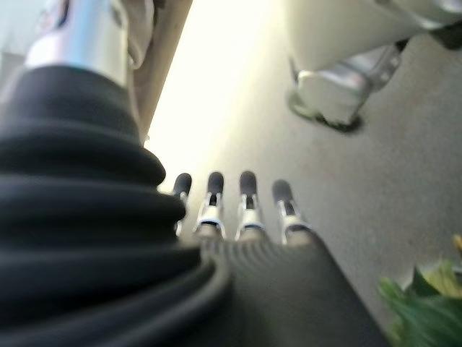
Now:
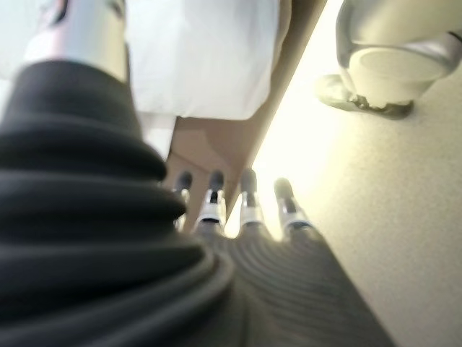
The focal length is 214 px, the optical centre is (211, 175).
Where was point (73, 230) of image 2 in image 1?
on the gripper
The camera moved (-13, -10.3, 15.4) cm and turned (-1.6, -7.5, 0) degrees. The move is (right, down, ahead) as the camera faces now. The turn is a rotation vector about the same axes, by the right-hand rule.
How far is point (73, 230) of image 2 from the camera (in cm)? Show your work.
In image 1: it moves with the camera, so can't triangulate
Depth ≈ 4.6 cm
